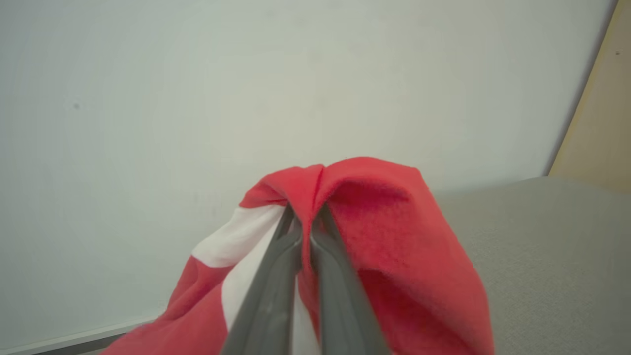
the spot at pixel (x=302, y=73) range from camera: 46.1 cm
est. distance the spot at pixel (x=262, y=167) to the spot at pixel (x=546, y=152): 94.9 cm
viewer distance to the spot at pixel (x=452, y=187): 72.7 cm
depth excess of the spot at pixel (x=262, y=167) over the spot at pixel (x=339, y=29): 8.6 cm
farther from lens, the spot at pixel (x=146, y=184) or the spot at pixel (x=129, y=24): the spot at pixel (x=146, y=184)
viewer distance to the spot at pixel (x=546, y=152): 78.0 cm
